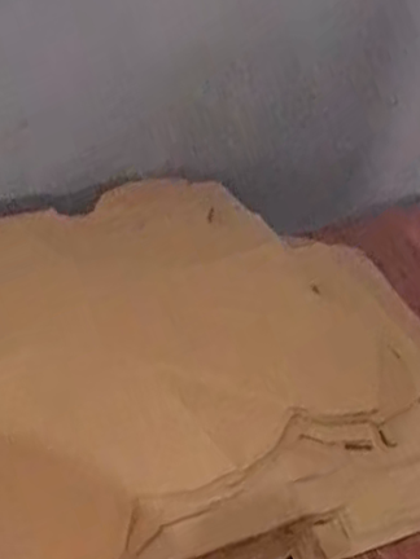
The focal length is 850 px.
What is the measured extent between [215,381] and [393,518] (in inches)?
4.86

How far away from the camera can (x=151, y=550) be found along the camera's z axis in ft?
1.255

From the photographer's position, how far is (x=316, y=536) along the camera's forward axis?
1.481 feet

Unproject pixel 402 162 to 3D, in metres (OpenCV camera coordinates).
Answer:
(0.170, -0.103, 0.770)

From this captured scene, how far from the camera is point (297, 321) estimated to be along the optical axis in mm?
496

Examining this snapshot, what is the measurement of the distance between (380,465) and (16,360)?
0.673ft

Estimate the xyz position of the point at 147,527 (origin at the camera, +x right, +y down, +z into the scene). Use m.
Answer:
(-0.029, 0.116, 0.388)

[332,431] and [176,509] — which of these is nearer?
[176,509]

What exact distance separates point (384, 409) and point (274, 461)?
8.5 cm

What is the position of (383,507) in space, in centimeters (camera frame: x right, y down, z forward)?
(9.4, 12.5, 46.0)

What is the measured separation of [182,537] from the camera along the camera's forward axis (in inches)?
15.31

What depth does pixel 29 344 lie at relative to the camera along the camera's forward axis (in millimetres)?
455

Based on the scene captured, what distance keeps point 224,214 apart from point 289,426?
187mm

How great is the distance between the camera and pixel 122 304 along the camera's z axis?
50.4 cm

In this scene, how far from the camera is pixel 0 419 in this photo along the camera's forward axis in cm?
42.2

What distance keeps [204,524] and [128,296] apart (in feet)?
0.535

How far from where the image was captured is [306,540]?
450 millimetres

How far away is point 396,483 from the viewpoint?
465mm

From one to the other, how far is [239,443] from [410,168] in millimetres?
427
